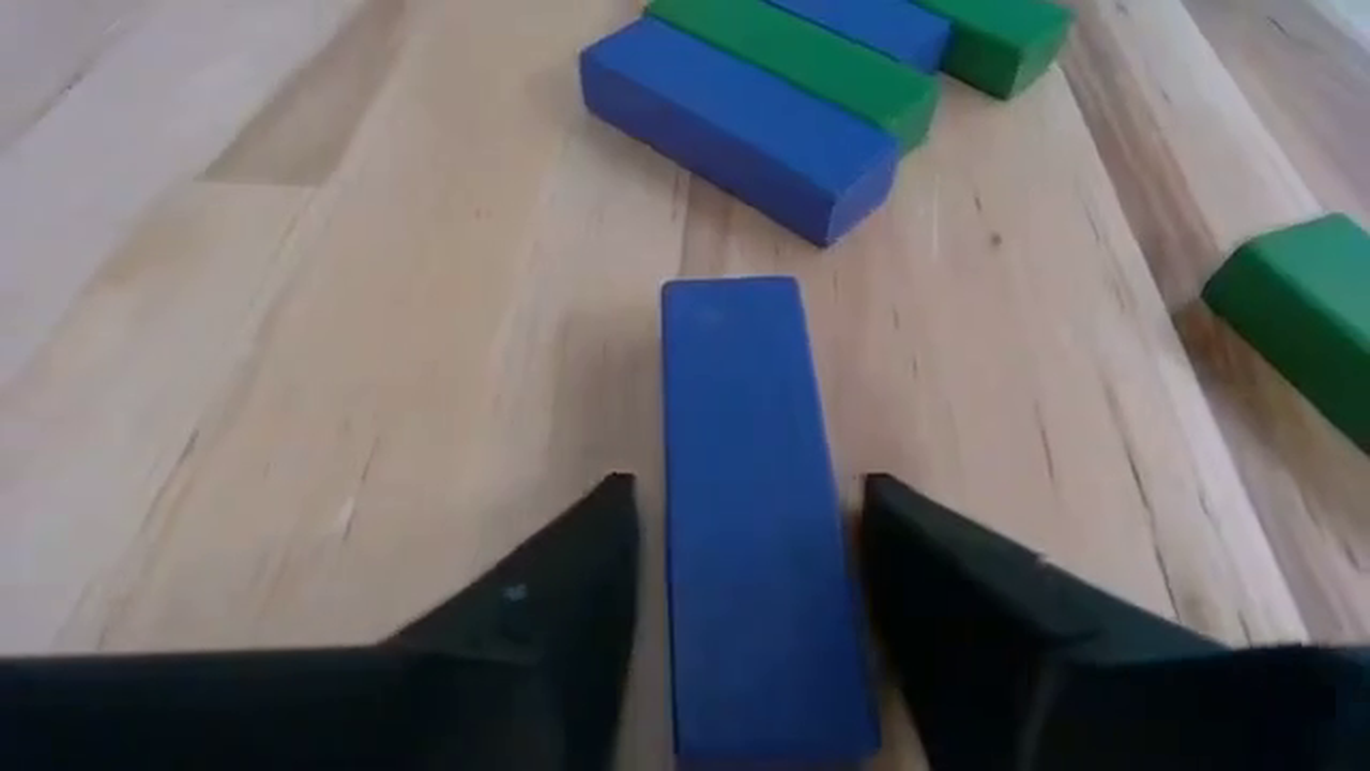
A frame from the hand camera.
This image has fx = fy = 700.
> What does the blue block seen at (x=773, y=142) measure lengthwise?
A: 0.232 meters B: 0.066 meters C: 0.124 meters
B
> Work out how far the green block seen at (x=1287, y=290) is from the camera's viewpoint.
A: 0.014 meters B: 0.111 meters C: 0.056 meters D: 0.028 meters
B
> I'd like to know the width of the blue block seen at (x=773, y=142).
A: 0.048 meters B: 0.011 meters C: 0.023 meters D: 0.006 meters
C
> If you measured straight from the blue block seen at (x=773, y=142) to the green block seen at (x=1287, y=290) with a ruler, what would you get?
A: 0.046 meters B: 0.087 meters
B
